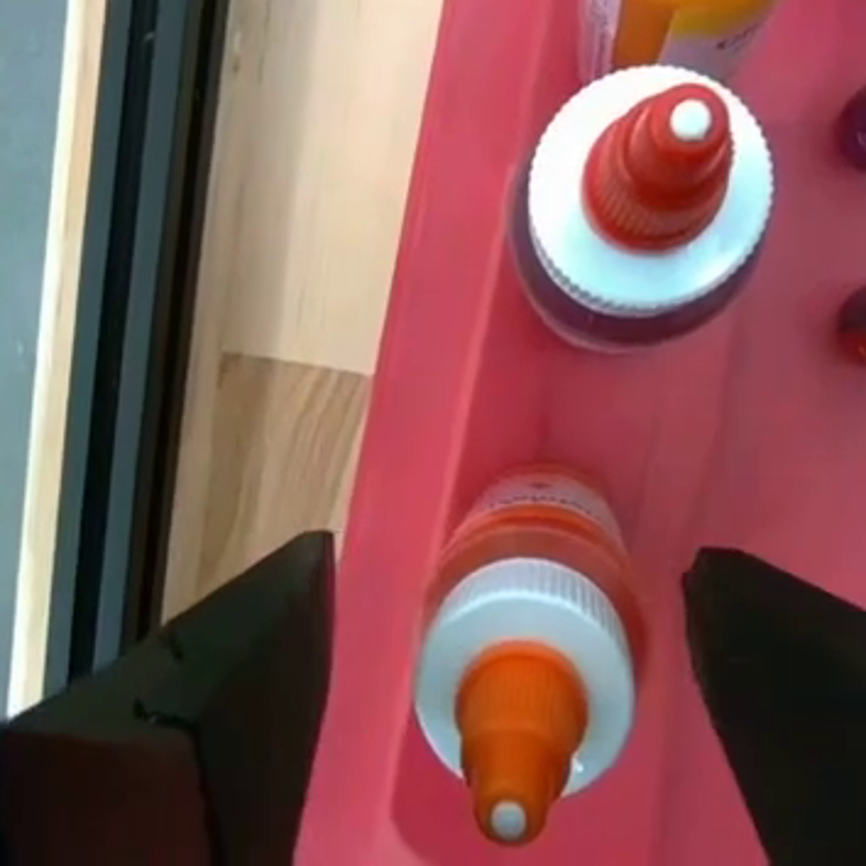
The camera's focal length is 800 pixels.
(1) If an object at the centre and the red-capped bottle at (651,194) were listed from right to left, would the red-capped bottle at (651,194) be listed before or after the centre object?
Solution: Before
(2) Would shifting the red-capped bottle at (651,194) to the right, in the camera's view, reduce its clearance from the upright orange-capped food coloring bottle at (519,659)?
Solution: No
